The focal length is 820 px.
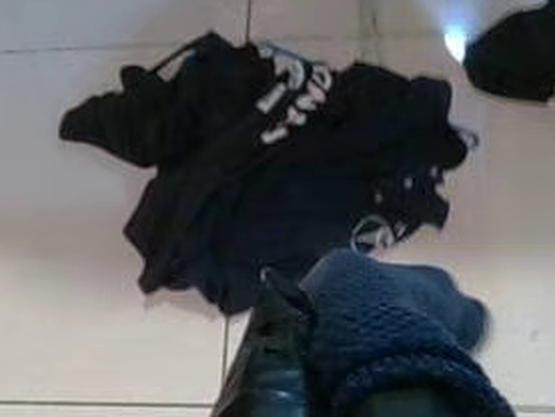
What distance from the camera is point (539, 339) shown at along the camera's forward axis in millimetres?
833

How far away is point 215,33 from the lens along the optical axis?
3.661ft

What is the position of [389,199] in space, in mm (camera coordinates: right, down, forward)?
(125, -10, 921)

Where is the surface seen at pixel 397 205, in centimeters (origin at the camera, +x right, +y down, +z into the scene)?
(13.3, -0.3, 91.9)

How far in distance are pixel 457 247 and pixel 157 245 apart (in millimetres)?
330

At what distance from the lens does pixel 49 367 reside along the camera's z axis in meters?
0.84

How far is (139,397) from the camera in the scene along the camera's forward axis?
0.81 metres

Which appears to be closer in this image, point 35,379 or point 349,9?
point 35,379

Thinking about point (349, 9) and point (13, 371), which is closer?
point (13, 371)

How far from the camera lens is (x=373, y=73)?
102.1 cm

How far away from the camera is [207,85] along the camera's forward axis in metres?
0.99

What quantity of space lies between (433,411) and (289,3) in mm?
1136

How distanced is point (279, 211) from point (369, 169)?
122 millimetres

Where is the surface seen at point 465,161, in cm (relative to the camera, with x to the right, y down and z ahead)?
(22.2, -5.5, 97.7)

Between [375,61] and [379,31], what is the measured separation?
5.8cm

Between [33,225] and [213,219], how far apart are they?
0.23 metres

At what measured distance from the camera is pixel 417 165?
3.131 feet

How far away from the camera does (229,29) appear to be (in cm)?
113.9

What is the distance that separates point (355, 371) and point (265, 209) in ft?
2.67

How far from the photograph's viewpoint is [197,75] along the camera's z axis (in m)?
1.01
